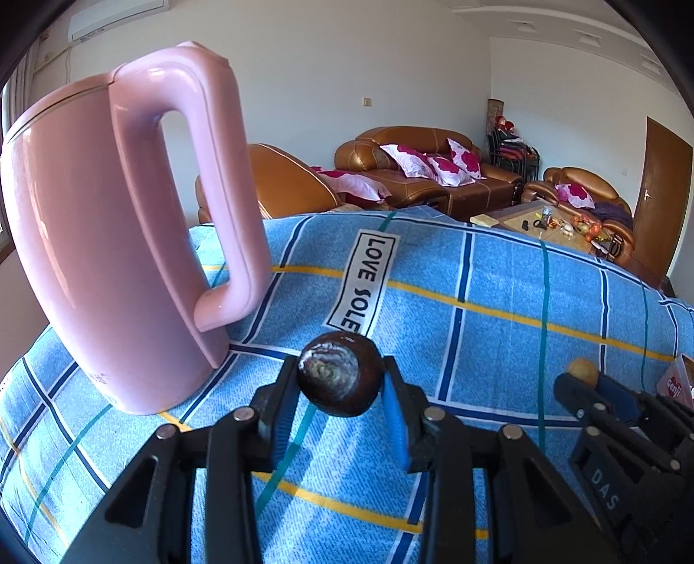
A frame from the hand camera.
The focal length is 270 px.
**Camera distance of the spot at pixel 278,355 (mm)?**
179 mm

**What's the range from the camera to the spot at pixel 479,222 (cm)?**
120.4 cm

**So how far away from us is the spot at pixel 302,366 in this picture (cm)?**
10.8 cm

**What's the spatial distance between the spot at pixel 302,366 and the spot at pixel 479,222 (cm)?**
138.6 cm

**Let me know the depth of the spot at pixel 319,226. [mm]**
245 mm

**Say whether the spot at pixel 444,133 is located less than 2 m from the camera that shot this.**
Nope

